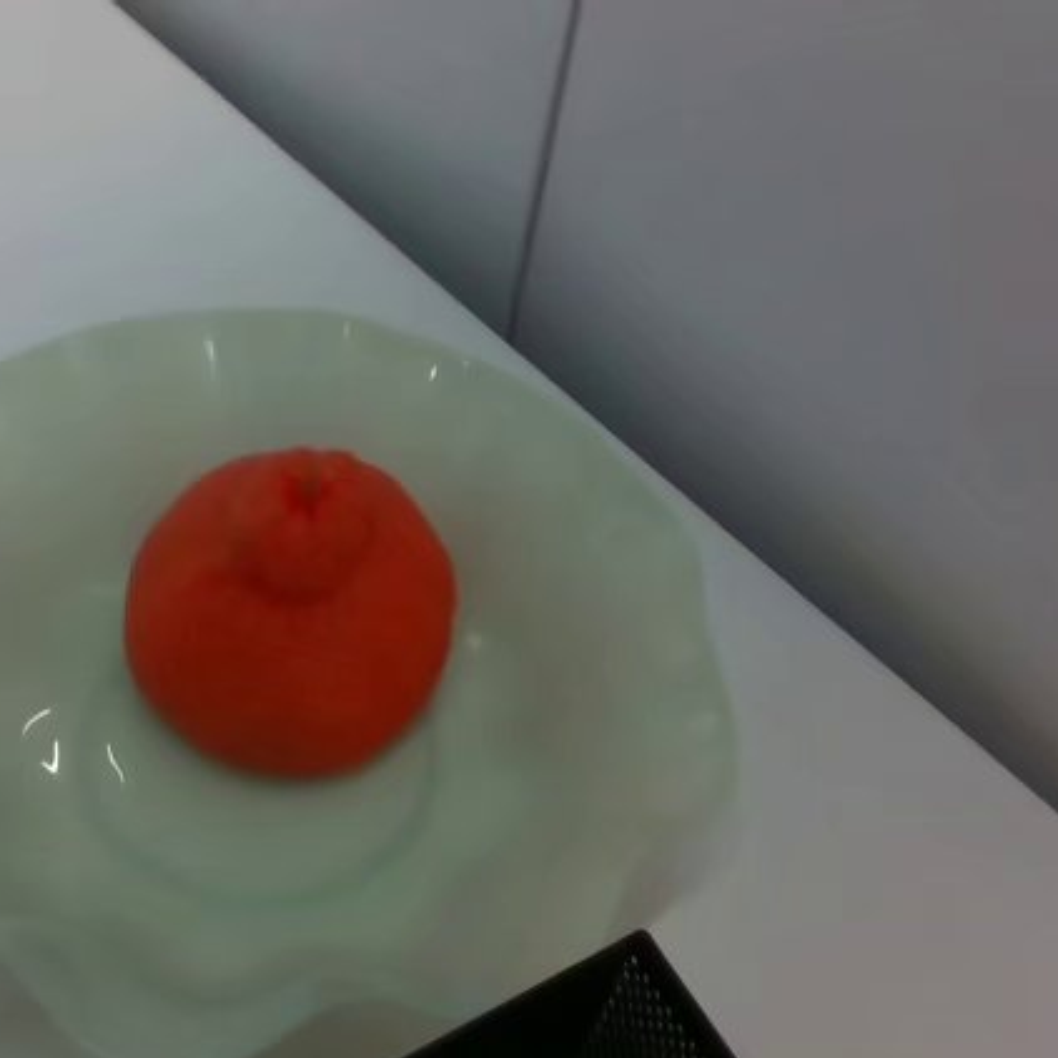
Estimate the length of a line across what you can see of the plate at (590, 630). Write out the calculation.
Physical size ≈ 18.7 cm
Edges: (134, 321), (361, 1004)
Size in the image = sqrt((361 - 134)^2 + (1004 - 321)^2) = 720 px
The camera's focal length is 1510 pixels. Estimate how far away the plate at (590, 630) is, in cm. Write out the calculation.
Distance from the camera = focal length * physical size / size in the image = 1510 * 18.7 / 720 = 39.2 cm
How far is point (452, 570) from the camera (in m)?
0.401
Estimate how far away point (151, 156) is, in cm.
54.8
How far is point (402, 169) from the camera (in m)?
0.541
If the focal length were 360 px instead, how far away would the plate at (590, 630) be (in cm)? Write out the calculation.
Distance from the camera = focal length * physical size / size in the image = 360 * 18.7 / 720 = 9.3 cm
